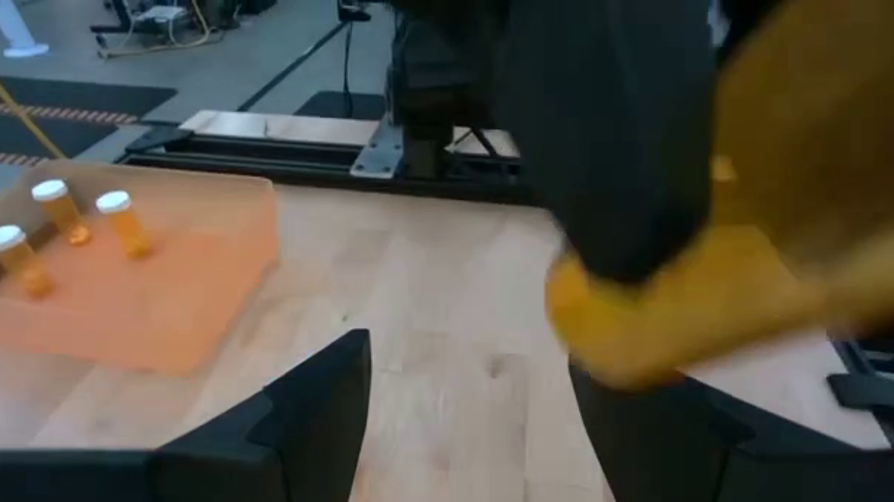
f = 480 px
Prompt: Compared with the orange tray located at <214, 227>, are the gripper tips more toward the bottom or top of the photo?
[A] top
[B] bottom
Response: B

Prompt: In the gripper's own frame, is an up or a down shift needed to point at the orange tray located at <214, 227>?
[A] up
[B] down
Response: B

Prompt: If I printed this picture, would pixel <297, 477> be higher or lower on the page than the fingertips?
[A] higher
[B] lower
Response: B

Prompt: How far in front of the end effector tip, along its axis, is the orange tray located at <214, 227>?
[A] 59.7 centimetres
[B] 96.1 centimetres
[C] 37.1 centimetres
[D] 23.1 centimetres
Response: C

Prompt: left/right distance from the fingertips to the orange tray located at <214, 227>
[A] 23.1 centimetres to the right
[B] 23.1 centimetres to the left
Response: B

